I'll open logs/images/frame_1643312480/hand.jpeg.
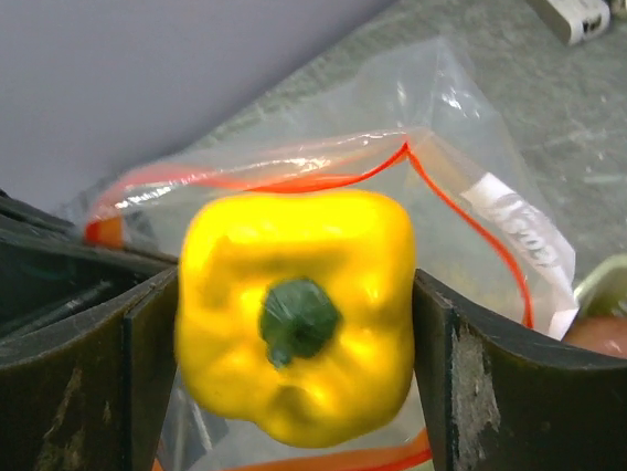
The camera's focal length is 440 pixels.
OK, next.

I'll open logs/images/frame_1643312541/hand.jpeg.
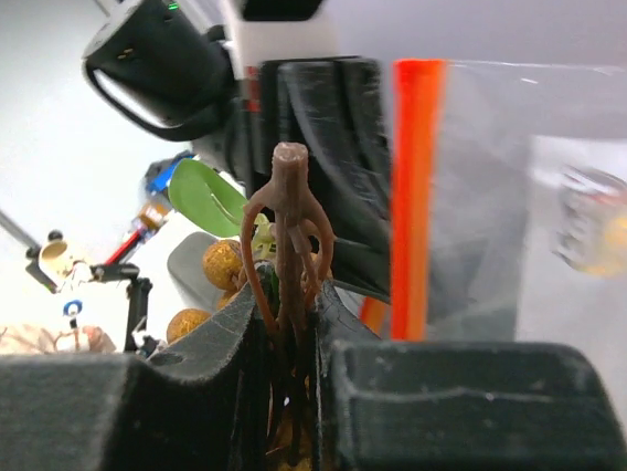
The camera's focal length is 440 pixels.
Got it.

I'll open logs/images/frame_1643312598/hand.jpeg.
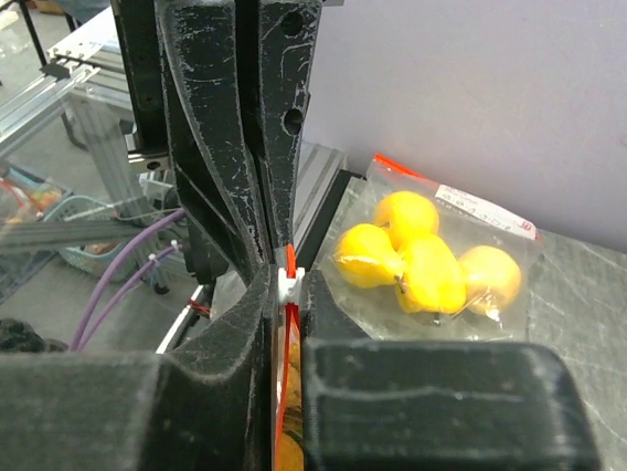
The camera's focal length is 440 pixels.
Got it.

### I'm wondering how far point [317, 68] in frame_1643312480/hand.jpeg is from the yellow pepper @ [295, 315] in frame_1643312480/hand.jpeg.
46.3 cm

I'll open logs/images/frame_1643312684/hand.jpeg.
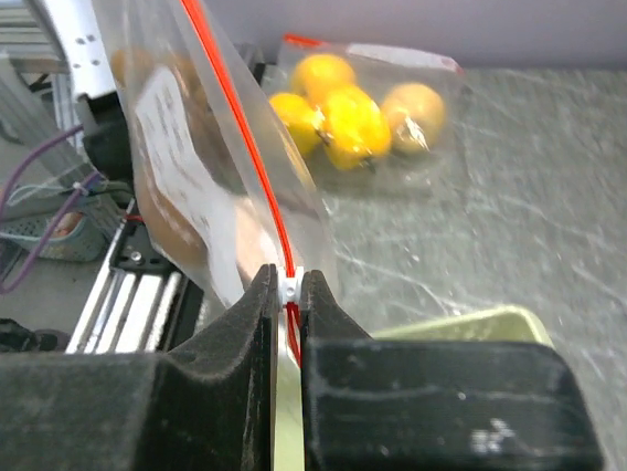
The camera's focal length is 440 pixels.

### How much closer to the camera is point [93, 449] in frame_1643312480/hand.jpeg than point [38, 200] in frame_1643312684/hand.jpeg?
89.5 cm

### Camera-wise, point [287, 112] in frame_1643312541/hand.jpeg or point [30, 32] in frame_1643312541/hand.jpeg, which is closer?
point [287, 112] in frame_1643312541/hand.jpeg

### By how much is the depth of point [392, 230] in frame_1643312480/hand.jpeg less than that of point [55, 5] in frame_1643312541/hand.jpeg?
248.9 cm

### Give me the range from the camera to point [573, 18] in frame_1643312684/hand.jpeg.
55.7 cm

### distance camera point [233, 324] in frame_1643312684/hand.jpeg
9.6 cm

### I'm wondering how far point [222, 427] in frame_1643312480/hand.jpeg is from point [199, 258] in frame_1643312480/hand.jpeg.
30.8 cm

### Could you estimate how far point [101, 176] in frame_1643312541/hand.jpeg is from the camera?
273.9 cm

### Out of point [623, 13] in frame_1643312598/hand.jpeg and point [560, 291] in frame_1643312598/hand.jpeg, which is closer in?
point [623, 13] in frame_1643312598/hand.jpeg

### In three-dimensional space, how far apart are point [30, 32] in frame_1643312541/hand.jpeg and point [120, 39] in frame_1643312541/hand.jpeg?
297.4 cm

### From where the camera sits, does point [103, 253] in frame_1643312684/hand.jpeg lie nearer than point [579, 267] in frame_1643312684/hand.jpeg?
no

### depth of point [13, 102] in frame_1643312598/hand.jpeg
73.6 cm

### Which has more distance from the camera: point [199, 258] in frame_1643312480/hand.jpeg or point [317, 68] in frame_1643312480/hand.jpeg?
point [317, 68] in frame_1643312480/hand.jpeg

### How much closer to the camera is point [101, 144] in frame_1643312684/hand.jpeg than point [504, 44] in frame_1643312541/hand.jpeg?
12.5 cm

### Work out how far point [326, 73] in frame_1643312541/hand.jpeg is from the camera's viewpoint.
18.3 cm

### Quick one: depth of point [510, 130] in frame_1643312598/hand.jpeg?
55.8 cm

